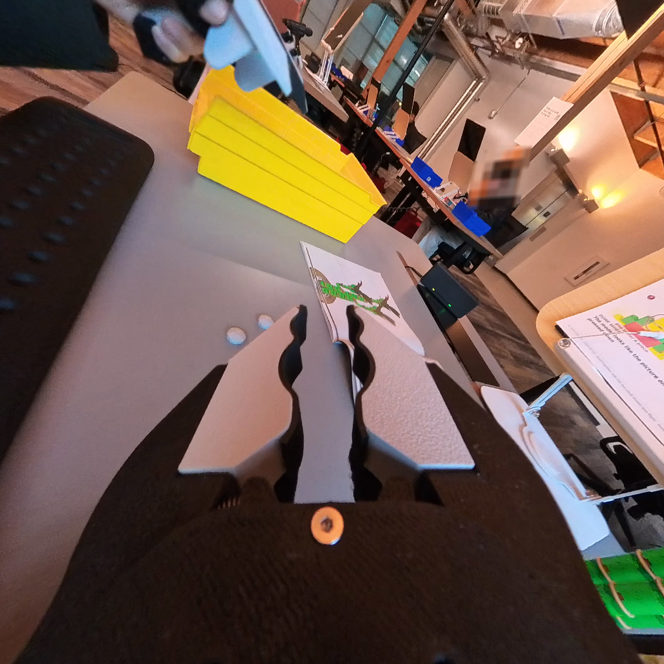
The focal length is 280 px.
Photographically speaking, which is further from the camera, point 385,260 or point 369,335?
point 385,260

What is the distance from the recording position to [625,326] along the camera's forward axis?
35.4cm

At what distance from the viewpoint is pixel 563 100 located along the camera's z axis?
2669 millimetres

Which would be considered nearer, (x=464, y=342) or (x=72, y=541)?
(x=72, y=541)

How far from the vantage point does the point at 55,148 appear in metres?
0.236

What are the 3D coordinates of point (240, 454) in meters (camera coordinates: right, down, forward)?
(-0.022, 0.029, 0.066)

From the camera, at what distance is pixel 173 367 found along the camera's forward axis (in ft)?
0.653

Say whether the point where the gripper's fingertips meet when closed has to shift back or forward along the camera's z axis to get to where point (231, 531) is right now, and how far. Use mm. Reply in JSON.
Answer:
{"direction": "back", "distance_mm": 104}

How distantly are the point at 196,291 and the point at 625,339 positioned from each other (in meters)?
0.501

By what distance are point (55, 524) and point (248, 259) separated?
0.267 metres

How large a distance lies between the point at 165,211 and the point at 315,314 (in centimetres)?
19.5

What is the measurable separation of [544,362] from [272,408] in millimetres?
5073

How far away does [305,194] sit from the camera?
0.433 meters

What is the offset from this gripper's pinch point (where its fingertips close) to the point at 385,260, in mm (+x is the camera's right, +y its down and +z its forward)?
(119, -143, 454)

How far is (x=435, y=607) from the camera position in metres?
0.041

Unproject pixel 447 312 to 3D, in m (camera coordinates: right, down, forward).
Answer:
(0.262, -0.044, 0.631)

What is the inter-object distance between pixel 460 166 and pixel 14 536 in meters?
2.880

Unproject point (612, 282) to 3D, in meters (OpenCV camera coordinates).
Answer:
(0.390, -0.069, 0.387)

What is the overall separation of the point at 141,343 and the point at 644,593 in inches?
14.42

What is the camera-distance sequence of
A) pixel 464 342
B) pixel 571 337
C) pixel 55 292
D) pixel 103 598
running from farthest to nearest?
pixel 464 342, pixel 571 337, pixel 55 292, pixel 103 598

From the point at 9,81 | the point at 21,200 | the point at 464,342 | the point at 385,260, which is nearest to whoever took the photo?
the point at 21,200

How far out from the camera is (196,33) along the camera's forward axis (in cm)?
24.2

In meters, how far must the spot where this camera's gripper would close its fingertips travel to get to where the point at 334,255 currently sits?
0.339

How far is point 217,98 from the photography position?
0.316 m

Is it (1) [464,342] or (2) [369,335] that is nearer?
(2) [369,335]

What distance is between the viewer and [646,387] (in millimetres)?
317

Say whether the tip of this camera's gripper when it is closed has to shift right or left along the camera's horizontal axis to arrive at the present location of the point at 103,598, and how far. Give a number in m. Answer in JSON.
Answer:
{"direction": "left", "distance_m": 0.033}
